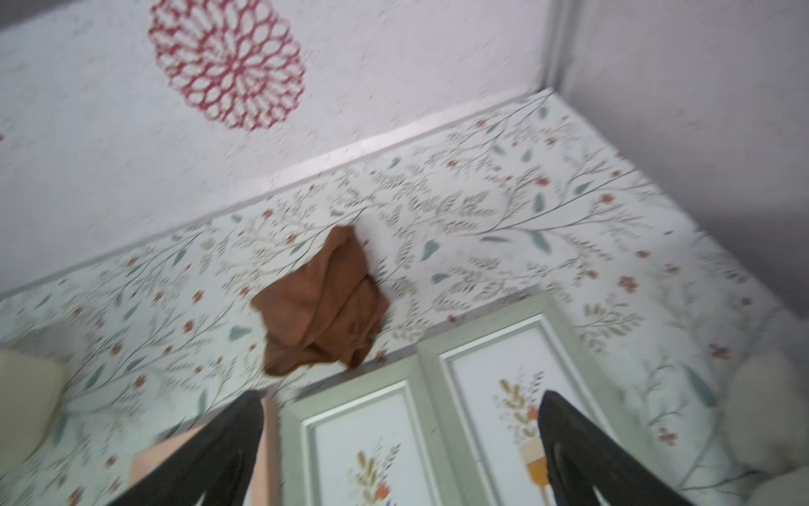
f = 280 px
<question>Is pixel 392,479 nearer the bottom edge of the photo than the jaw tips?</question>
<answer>Yes.</answer>
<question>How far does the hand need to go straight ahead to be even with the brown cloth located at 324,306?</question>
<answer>Still 18.2 cm.</answer>
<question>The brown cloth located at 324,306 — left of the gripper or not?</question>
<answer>Yes.</answer>
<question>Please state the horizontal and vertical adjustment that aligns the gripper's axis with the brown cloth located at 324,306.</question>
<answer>The gripper should go 8.4 cm left and 10.0 cm down.</answer>
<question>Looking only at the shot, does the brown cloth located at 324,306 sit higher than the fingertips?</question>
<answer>Yes.</answer>
